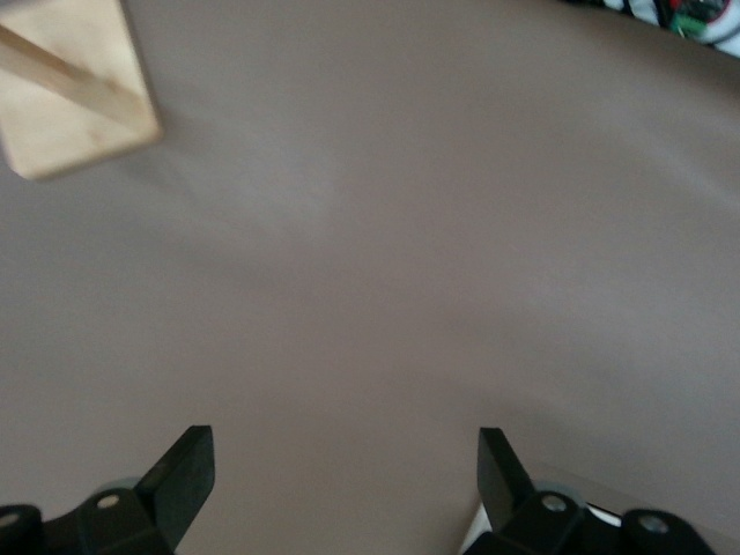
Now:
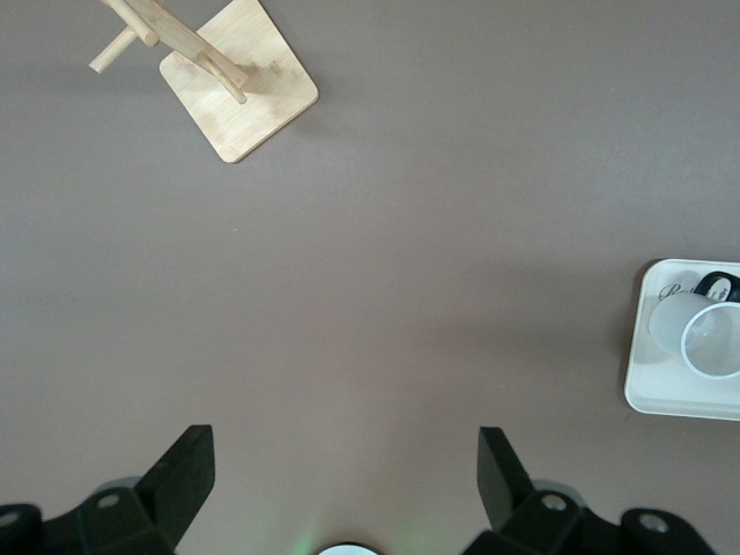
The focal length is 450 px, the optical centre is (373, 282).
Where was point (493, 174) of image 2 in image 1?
[344, 301]
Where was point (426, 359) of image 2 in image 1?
hidden
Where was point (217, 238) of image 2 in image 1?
out of view
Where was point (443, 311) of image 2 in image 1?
[235, 451]
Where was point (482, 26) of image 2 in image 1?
[382, 116]
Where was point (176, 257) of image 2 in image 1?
out of view
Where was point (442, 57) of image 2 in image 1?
[322, 137]
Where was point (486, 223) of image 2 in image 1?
[318, 360]
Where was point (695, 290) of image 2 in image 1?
hidden
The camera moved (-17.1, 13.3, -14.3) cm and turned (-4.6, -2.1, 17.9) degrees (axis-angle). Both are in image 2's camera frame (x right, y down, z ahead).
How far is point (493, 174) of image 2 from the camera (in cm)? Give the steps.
In image 1: (344, 301)
Lens distortion: small
Without the rotation = (344, 301) rotated by (4.6, 2.1, -17.9) degrees = (362, 271)
Parallax in x = 362 - 493 = -131 px
Pixels from centre = 362 - 373 = -11 px
Depth = (focal length × move right - pixels from centre × move ahead) / parallax = (450 × (-17.1) - (-11) × (-14.3)) / (-131) = (-7695 - 157.3) / (-131) = -7852.3 / (-131) = 59.9 cm
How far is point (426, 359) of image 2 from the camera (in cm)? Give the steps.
In image 1: hidden, so can't triangulate
Estimated depth ≈ 64.6 cm
